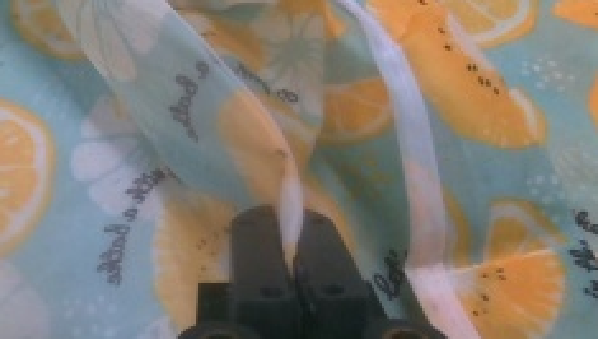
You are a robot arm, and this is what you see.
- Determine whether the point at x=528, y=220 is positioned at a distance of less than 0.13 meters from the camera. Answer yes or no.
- Yes.
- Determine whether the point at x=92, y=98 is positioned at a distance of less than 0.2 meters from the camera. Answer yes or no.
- Yes.
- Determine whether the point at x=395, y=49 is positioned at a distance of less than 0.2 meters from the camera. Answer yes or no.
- Yes.
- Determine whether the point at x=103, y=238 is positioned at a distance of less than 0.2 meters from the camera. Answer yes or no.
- Yes.
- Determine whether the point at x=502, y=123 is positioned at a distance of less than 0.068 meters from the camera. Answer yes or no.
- No.
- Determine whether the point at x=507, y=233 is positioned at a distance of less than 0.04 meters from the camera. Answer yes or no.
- No.
